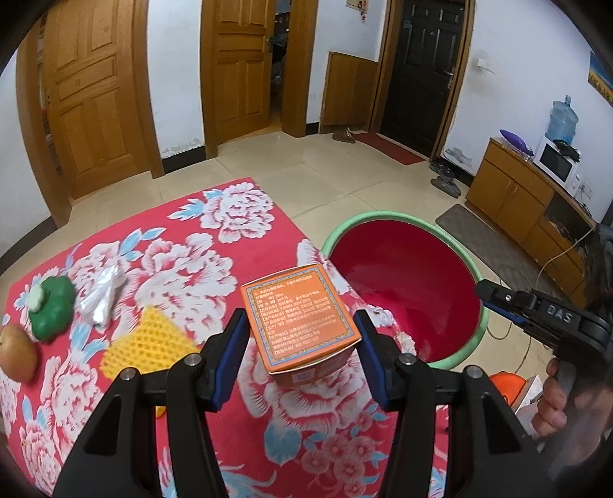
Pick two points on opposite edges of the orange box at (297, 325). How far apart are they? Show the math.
Physical size ≈ 4.3 cm
Endpoints: (256, 342), (345, 306)
Apparent size = √((345 - 256)² + (342 - 306)²) = 96 px
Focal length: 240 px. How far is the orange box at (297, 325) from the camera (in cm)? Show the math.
Distance = focal length · physical size / apparent size = 240 · 4.3 / 96 = 10.8 cm
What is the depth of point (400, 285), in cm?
45.0
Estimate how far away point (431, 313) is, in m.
0.39
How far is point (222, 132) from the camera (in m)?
1.83
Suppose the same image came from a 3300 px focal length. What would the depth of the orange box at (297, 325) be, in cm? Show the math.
Distance = focal length · physical size / apparent size = 3300 · 4.3 / 96 = 147.8 cm
